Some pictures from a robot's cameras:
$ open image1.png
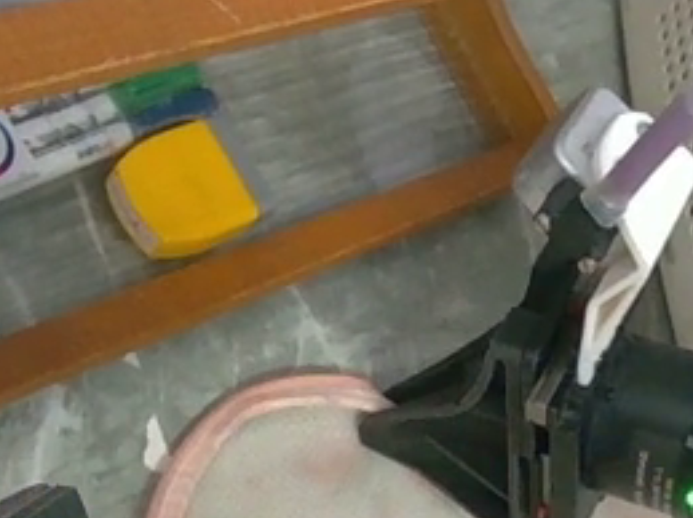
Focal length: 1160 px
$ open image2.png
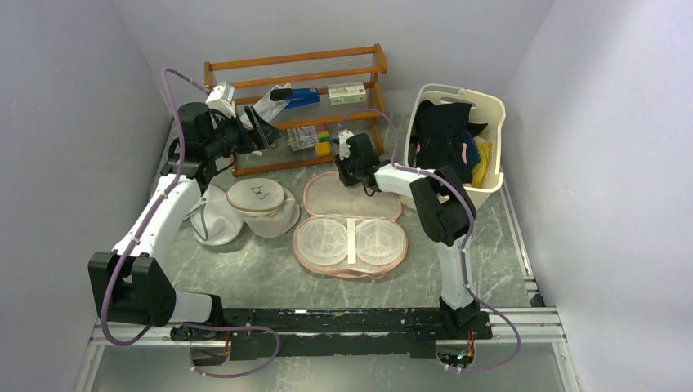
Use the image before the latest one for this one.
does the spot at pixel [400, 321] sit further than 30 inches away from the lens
no
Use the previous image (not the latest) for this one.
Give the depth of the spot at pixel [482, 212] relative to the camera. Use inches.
21.6
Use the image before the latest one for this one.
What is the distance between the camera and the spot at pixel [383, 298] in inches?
19.7
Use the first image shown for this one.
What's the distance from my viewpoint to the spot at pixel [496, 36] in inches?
21.6
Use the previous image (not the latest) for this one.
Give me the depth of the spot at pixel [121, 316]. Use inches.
16.4
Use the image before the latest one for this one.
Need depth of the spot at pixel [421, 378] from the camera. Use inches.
17.9
